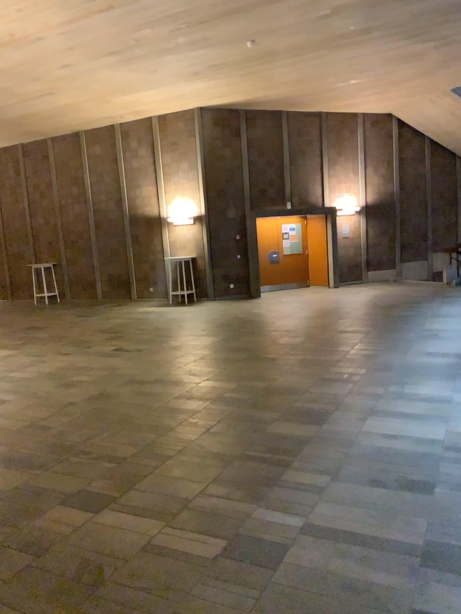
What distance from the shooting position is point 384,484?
305 cm

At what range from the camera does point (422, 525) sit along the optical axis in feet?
8.57

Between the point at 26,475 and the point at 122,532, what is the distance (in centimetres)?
112

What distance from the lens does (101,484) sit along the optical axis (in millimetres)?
3303

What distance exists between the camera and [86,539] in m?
2.70

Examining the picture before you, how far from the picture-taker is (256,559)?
244cm

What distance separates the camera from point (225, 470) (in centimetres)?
340

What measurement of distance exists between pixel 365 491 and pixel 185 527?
1067 millimetres

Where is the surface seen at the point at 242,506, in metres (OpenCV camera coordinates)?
(0.08, 1.19, 2.93)

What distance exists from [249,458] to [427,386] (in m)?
2.17

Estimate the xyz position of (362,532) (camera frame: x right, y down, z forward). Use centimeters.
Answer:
(68, 118, 259)

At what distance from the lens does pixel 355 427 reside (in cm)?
398

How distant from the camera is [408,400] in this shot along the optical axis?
4.48 meters

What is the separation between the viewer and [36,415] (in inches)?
188

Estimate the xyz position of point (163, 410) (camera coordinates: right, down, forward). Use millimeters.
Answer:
(-611, 1015, 4695)
